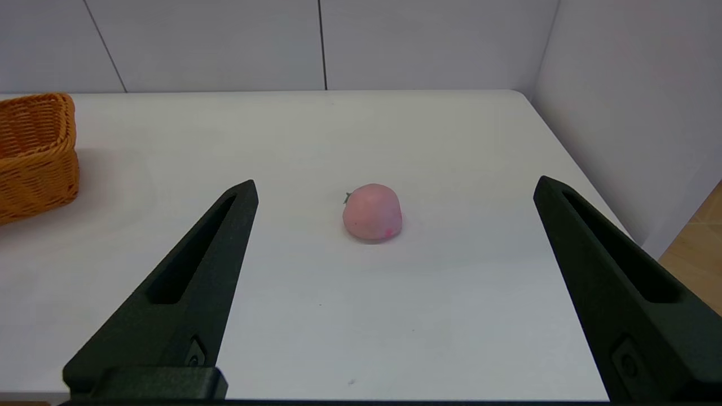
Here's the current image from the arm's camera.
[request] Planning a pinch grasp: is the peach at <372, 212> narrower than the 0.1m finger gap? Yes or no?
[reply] yes
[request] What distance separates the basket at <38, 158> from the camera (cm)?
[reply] ~37.8cm
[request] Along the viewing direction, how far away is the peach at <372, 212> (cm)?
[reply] ~33.9cm
